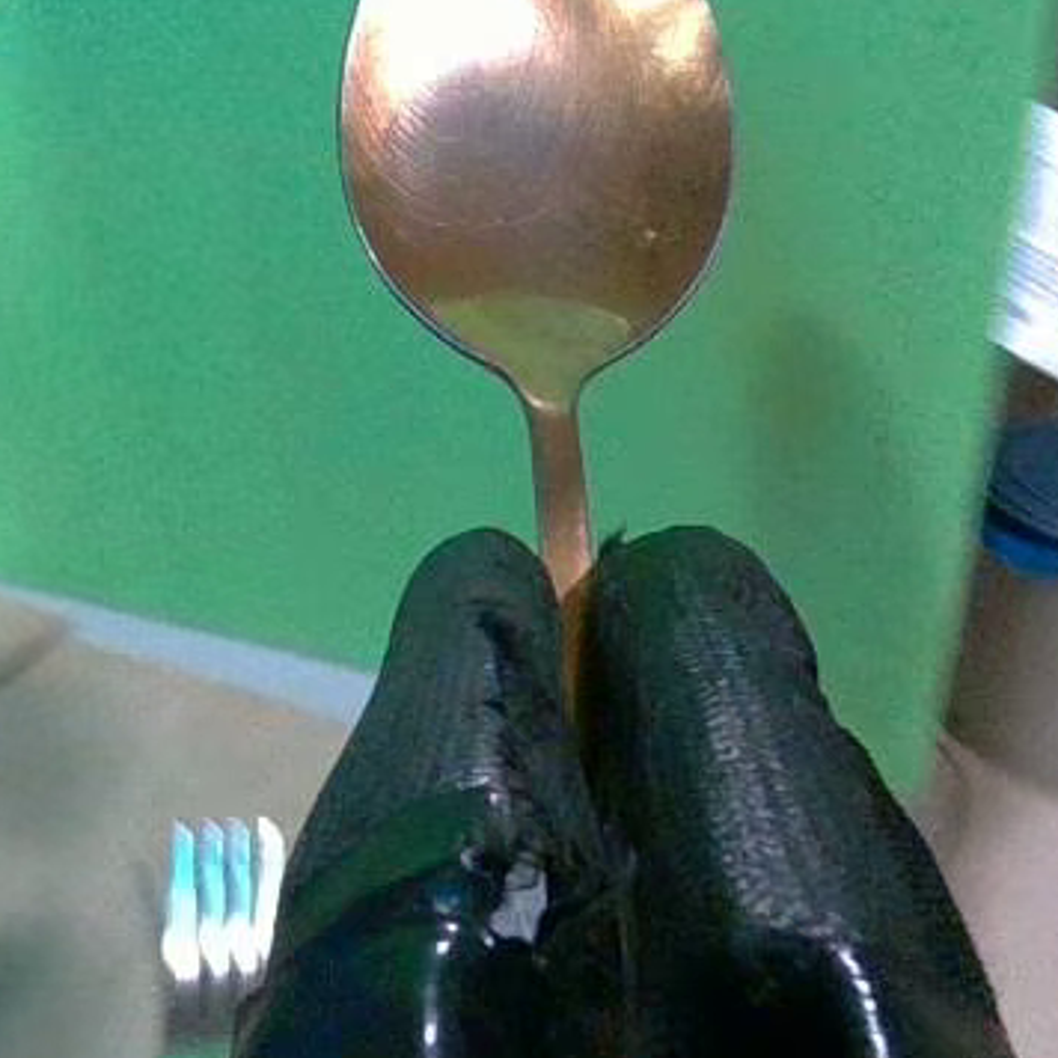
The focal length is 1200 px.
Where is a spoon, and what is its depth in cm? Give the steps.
Pixel: (542, 84)
Opposite edges: (390, 284), (732, 97)
Apparent span = √((732 − 390)² + (284 − 97)²) = 390 px
Physical span ≈ 3.8 cm
Distance from the camera = focal length × physical span / apparent span = 1200 × 3.8 / 390 = 11.7 cm
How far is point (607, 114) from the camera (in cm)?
11.6
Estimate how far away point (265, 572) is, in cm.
31.5
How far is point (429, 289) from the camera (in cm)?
11.8
